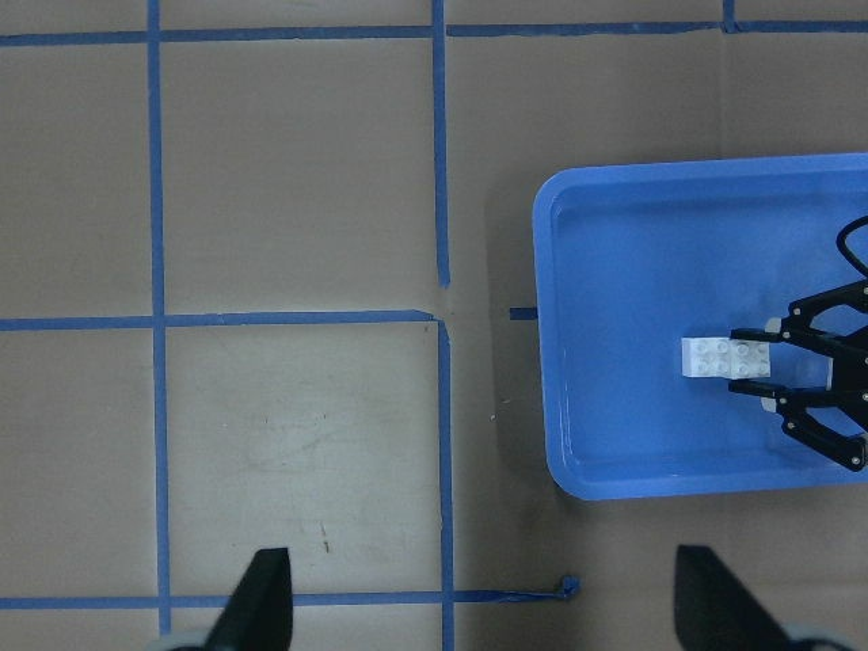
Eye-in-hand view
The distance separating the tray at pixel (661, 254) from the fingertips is 43 centimeters.
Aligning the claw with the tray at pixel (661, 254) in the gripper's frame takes 17 centimeters right and 8 centimeters up.
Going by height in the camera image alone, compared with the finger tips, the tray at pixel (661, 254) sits higher.
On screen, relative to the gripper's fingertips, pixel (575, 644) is lower.
